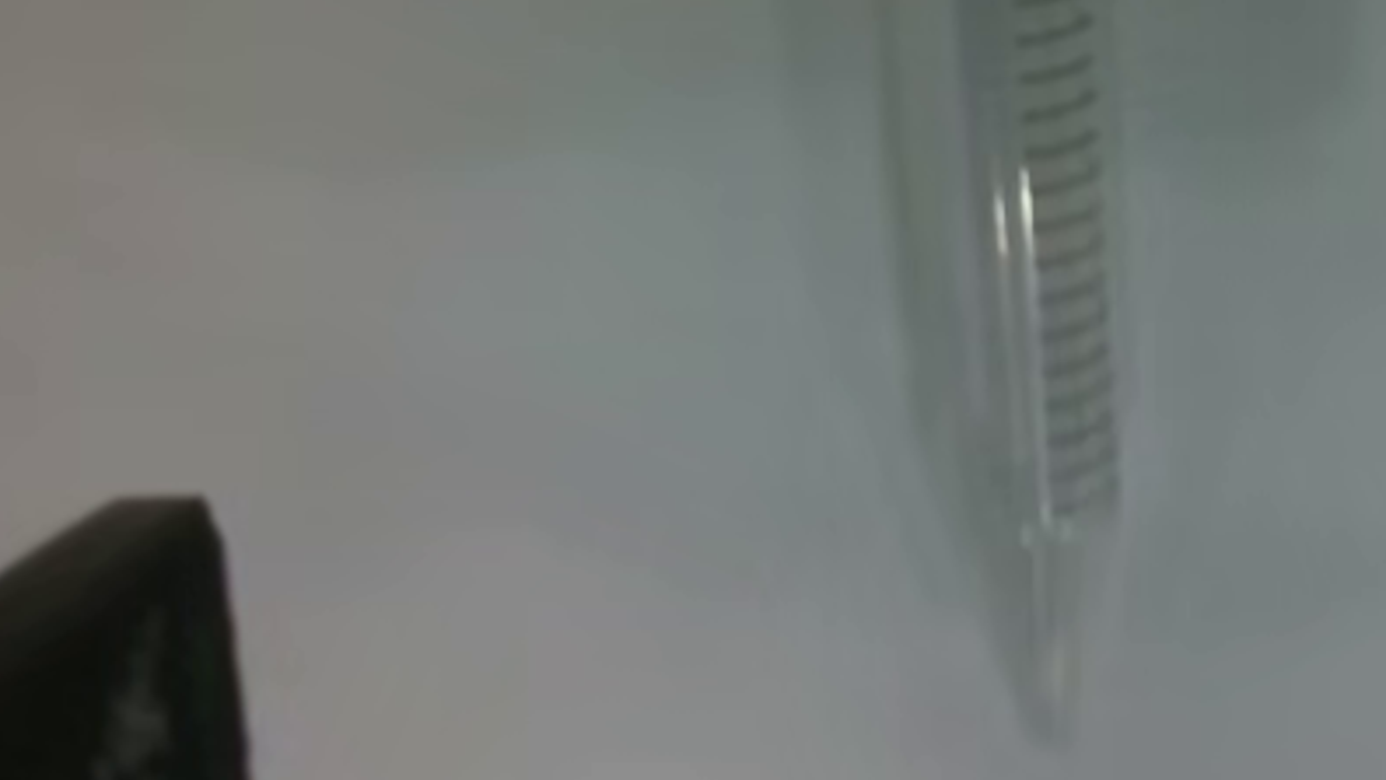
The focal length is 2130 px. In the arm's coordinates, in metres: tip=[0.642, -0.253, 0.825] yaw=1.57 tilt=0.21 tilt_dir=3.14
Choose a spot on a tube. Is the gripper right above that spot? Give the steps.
Tube: at (995, 64)
Spot straight below the gripper: (981, 264)
Offset right in the image ≈ 0.001 m
Offset up in the image ≈ 0.019 m
Image right, in the arm's axes = (cos(yaw), sin(yaw)) = (cos(1.57), sin(1.57)) = (0.001, 1.000)
Image up, in the arm's axes = (-sin(yaw), cos(yaw)) = (-1.000, 0.001)
Move = offset right · image right + offset up · image up = 0.001 · (0.001, 1.000) + 0.019 · (-1.000, 0.001) = (-0.019, 0.001) m
Target = tip + move = (0.642, -0.253) + (-0.019, 0.001) = (0.623, -0.252) m
Distance to move = √((-0.019)² + 0.001²) = 0.019 m
Lined up (within 0.02 m)? 0.019 < 0.02, so yes
